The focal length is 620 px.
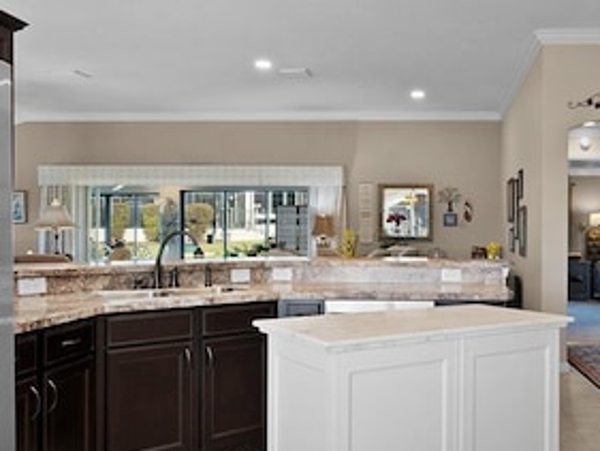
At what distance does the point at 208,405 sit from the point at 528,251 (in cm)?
360

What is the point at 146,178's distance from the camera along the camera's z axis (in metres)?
9.28

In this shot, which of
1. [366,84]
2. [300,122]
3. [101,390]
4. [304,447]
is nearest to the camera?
[304,447]

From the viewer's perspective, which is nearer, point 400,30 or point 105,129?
point 400,30

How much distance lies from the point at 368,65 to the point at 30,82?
389 centimetres

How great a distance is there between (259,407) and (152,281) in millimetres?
1126

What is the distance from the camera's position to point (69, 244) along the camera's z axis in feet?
32.3

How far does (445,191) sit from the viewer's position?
8412 mm

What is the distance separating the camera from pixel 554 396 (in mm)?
2007

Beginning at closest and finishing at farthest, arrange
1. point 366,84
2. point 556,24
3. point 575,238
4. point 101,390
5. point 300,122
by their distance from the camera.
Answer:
point 101,390
point 556,24
point 366,84
point 300,122
point 575,238

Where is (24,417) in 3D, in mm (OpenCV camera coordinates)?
(-1034, 753, 2658)

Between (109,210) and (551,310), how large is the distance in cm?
674

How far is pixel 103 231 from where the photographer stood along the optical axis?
9694 mm

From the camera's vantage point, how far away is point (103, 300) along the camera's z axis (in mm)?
3513

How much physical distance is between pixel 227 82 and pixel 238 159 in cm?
183

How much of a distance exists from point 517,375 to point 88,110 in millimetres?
8253

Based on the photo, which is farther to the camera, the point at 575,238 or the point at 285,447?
the point at 575,238

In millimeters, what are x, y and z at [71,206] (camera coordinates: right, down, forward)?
(-3062, -247, 9537)

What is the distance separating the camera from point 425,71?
6446 millimetres

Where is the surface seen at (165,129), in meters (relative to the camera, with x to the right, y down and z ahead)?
(-1.78, -1.33, 9.37)

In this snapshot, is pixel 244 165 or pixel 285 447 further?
pixel 244 165

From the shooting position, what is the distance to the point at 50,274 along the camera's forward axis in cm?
379

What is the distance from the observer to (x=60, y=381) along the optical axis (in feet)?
9.46
